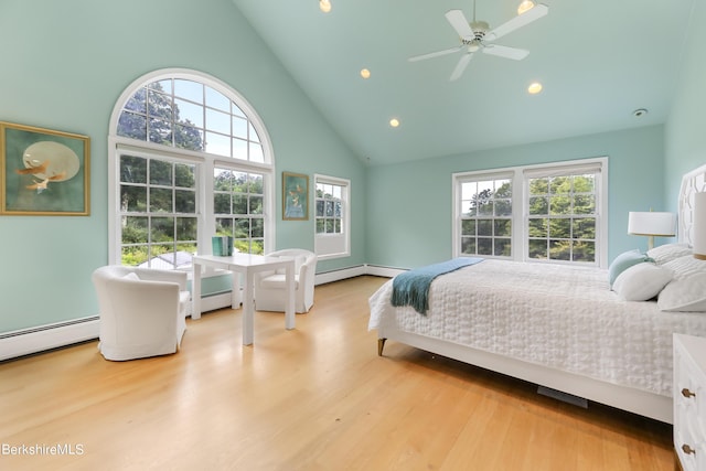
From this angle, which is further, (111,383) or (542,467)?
(111,383)

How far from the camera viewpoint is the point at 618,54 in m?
3.25

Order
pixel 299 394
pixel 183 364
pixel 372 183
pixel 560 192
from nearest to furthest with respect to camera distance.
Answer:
pixel 299 394
pixel 183 364
pixel 560 192
pixel 372 183

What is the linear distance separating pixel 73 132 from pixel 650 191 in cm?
653

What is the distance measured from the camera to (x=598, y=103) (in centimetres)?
382

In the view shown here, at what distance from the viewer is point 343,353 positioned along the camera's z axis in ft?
9.08

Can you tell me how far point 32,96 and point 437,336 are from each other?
4.01 meters

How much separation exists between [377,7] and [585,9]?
2.10 m

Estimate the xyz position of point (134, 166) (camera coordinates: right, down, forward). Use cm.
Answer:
(-241, -76, 335)

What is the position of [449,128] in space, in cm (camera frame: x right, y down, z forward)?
(156, -173, 494)

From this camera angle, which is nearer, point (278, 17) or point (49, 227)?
point (49, 227)

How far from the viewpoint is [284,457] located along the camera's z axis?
1.54 metres

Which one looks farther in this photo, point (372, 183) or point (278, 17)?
point (372, 183)

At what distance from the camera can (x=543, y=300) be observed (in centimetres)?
200

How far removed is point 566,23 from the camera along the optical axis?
3.10 m

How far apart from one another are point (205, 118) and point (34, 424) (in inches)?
135

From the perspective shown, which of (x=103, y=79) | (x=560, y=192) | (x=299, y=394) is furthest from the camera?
(x=560, y=192)

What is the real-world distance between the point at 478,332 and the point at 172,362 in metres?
2.48

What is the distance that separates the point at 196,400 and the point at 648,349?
106 inches

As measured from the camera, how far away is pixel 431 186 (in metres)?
5.75

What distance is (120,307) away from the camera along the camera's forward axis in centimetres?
253

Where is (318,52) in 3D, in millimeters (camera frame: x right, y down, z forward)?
(-508, -2677, 4457)

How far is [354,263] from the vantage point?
254 inches
